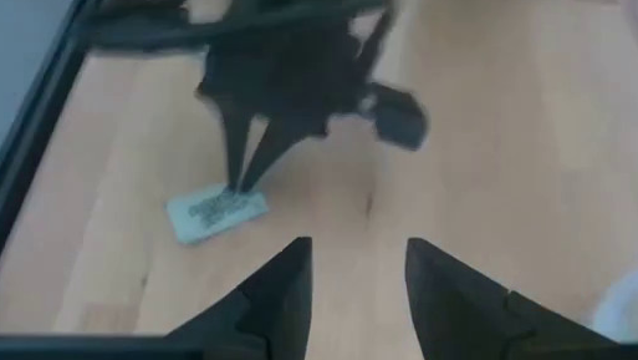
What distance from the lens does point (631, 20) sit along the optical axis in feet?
1.243

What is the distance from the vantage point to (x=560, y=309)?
24.6 centimetres

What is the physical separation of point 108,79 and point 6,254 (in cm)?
15.0

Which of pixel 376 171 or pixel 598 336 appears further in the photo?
pixel 376 171

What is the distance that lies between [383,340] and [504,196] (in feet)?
0.441

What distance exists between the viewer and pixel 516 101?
1.070 feet

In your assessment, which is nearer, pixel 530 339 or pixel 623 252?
pixel 530 339

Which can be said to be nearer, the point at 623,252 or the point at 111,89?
the point at 623,252

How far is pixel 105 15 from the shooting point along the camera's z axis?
209 millimetres

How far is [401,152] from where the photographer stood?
29.9cm

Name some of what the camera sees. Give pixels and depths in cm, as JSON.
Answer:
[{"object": "sachet", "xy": [217, 212], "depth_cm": 27.1}]

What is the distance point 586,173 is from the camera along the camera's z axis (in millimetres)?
296

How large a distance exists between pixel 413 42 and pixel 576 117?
145mm

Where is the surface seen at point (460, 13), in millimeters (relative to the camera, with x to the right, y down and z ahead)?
(130, -153, 375)

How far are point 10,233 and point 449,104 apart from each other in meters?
0.325

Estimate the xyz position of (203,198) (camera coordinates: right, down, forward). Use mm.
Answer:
(-79, 13, 275)

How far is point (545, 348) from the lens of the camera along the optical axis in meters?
0.054

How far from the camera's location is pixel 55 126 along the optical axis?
0.302 metres
